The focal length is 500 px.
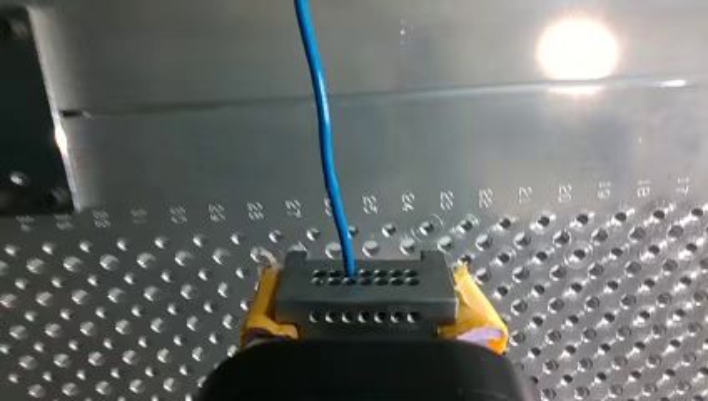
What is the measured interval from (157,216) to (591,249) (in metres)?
0.230

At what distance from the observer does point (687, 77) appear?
0.241 m

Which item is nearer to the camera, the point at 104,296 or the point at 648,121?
the point at 648,121

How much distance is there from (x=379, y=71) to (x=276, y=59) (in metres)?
0.049

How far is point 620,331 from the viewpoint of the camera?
0.948ft

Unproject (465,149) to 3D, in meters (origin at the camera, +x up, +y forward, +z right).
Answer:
(0.033, 0.251, 0.054)

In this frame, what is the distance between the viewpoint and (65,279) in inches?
10.78

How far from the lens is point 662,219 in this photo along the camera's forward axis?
0.264 m

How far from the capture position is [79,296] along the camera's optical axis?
280 millimetres

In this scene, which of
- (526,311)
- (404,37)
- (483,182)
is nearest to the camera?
(404,37)

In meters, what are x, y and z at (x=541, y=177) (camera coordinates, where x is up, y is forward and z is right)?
(0.019, 0.256, 0.094)

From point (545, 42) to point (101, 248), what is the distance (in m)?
0.246

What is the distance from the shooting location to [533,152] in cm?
25.2

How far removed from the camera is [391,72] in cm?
23.9

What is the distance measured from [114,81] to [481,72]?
17.5cm

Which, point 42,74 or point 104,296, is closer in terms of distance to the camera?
point 42,74

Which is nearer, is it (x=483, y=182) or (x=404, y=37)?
(x=404, y=37)

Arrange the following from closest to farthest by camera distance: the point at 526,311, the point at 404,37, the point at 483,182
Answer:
the point at 404,37, the point at 483,182, the point at 526,311

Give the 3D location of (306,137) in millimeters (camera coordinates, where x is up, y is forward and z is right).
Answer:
(38, 249, -25)

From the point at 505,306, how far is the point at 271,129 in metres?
0.159

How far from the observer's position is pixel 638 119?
24.7 centimetres

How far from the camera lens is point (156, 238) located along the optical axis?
0.266 m

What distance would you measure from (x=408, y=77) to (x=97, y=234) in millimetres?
179
